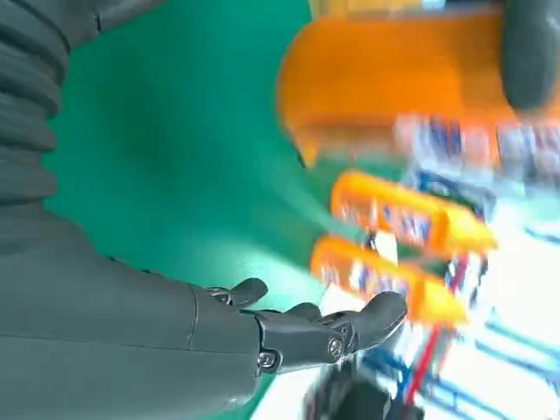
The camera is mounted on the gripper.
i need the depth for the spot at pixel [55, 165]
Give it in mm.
286 mm.
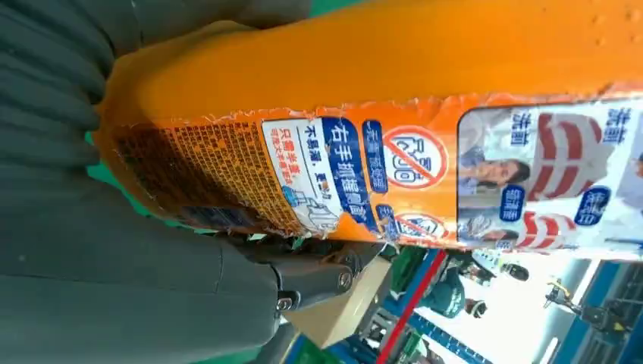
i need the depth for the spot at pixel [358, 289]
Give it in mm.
700 mm.
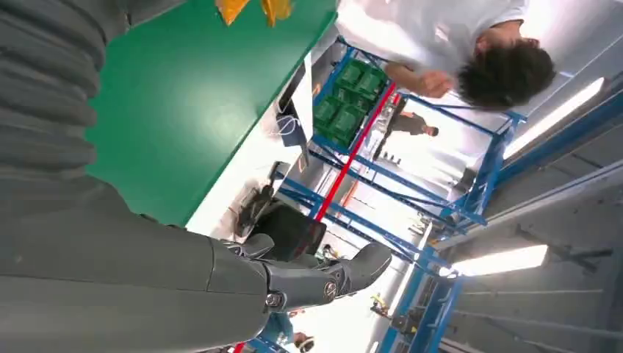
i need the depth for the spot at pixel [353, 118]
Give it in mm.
3008 mm.
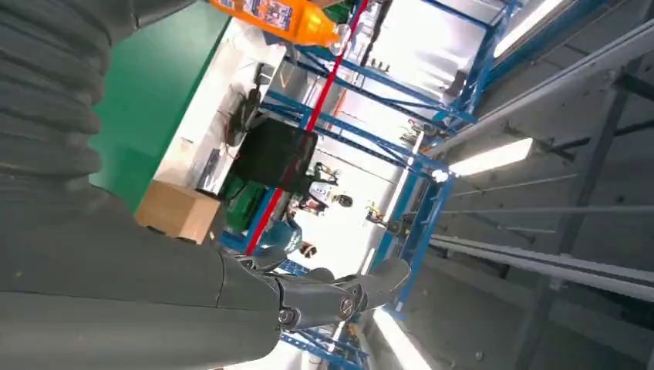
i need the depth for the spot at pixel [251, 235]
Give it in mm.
2606 mm.
